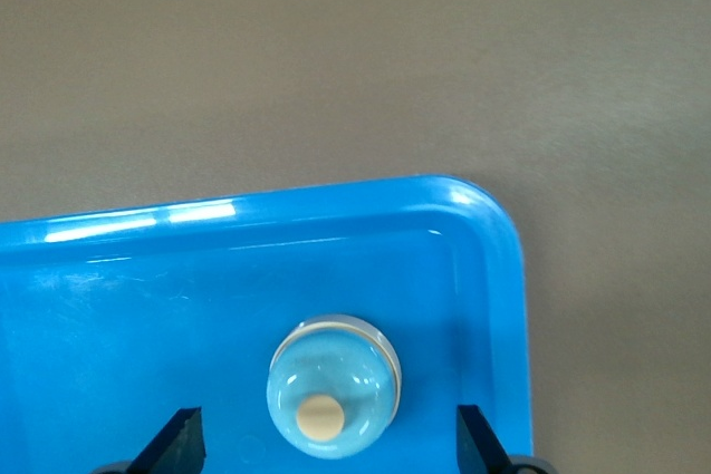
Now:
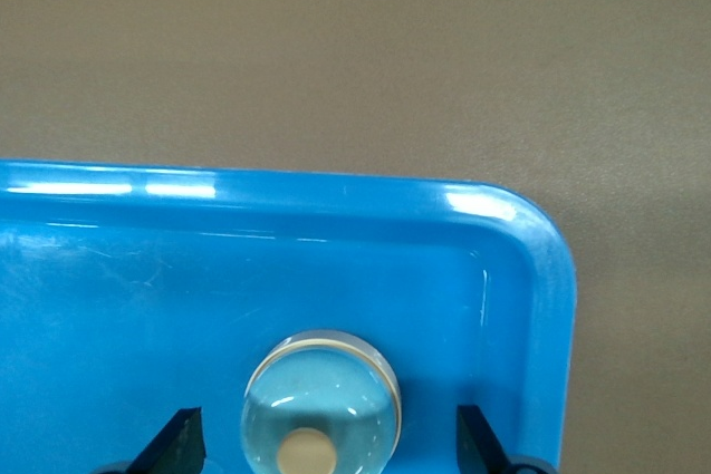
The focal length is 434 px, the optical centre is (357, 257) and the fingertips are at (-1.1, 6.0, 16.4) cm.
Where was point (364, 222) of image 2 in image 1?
[344, 221]
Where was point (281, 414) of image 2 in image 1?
[298, 386]
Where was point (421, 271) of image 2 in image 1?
[399, 253]
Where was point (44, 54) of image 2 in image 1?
[63, 123]
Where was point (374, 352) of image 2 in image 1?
[371, 328]
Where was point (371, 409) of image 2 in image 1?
[370, 375]
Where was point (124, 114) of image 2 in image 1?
[135, 161]
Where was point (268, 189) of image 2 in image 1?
[261, 206]
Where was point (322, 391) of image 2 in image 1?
[329, 365]
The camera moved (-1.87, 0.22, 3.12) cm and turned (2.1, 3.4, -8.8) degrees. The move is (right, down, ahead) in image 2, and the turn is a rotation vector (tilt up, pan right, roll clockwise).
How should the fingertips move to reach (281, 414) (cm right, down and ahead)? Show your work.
Match in image 1: (298, 386)
Lens distortion: small
Corrected for the turn = (298, 386) rotated by (-2.1, -3.4, 8.8) degrees = (250, 392)
Shift in x = 250 − 281 = -31 px
Pixels from centre = 250 − 357 = -107 px
Depth = (focal length × move right − pixels from centre × move ahead) / shift = (434 × (-1.87) − (-107) × 3.12) / (-31) = (-811.58 − (-333.84)) / (-31) = -477.74 / (-31) = 15.4 cm
Right of the camera = (x − centre x) × depth / focal length = (281 − 357) × 15.4 / 434 = -2.7 cm
Down from the camera = (y − centre y) × depth / focal length = (414 − 257) × 15.4 / 434 = 5.6 cm
From the fingertips = (right, down, depth) − fingertips = (-2.7, 5.6, 15.4) − (-1.1, 6.0, 16.4) = (-1.6, -0.4, -1.0) cm
Between the fingers? yes
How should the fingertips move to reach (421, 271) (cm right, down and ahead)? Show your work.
Match in image 1: (399, 253)
Lens distortion: small
Corrected for the turn = (399, 253) rotated by (-2.1, -3.4, 8.8) degrees = (372, 273)
Shift in x = 372 − 421 = -49 px
Pixels from centre = 372 − 357 = 15 px
Depth = (focal length × move right − pixels from centre × move ahead) / shift = (434 × (-1.87) − 15 × 3.12) / (-49) = (-811.58 − 46.8) / (-49) = -858.38 / (-49) = 17.5 cm
Right of the camera = (x − centre x) × depth / focal length = (421 − 357) × 17.5 / 434 = 2.6 cm
Down from the camera = (y − centre y) × depth / focal length = (271 − 257) × 17.5 / 434 = 0.6 cm
From the fingertips = (right, down, depth) − fingertips = (2.6, 0.6, 17.5) − (-1.1, 6.0, 16.4) = (3.7, -5.4, 1.1) cm
Between the fingers? no
